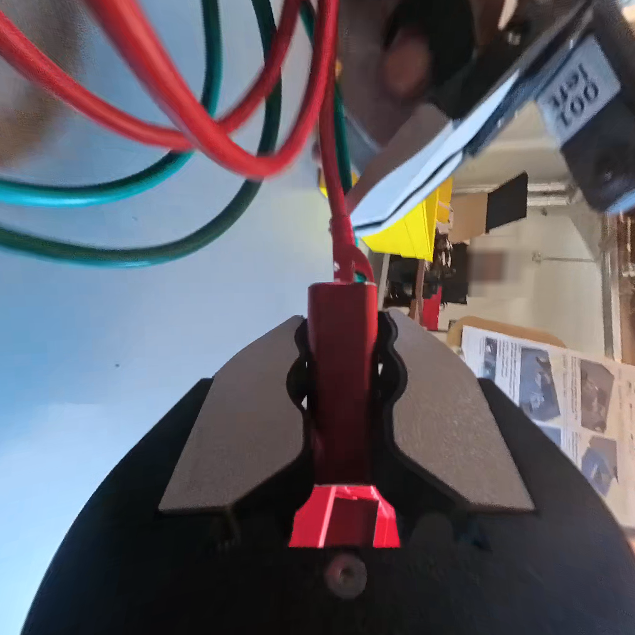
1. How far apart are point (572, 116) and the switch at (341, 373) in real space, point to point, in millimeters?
195mm.
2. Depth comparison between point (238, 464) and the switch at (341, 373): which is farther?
The switch at (341, 373).
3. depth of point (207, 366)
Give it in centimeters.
19.8cm.
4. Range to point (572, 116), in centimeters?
17.5cm.
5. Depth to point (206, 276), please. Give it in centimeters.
19.3cm.
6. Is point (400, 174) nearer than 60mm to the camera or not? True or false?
False.
